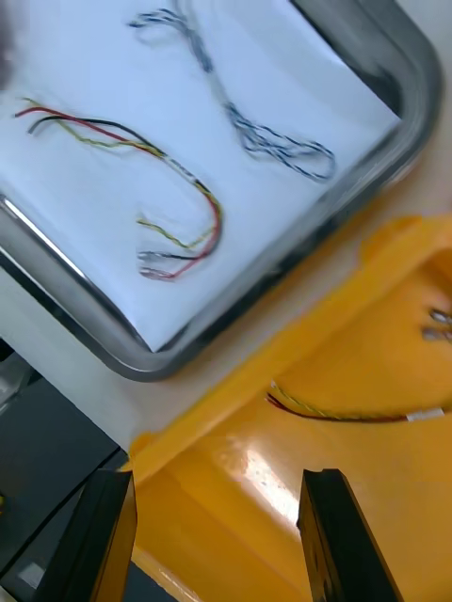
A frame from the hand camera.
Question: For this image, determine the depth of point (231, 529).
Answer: about 32.8cm

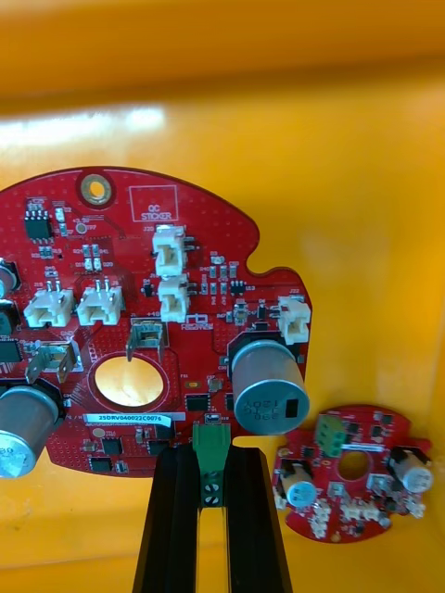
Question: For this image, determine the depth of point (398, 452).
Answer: about 20.0cm

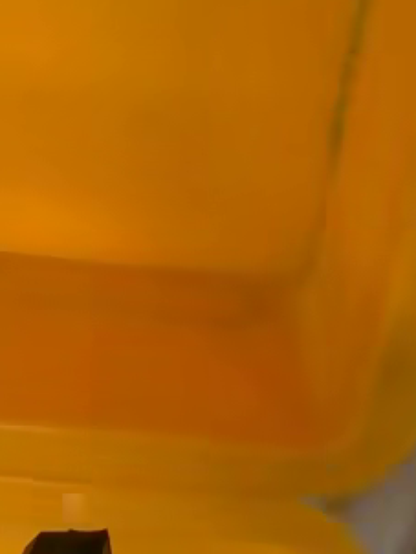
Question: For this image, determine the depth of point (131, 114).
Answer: about 19.5cm

